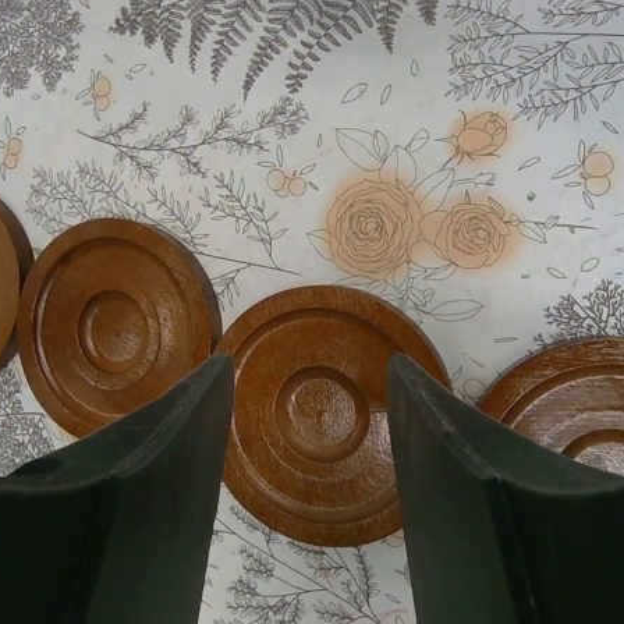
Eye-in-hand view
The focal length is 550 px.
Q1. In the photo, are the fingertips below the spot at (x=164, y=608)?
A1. No.

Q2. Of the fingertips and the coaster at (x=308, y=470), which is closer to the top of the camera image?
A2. The fingertips are closer to the top edge than the coaster at (x=308, y=470).

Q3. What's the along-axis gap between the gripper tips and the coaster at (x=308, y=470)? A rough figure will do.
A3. About 1 centimetre.

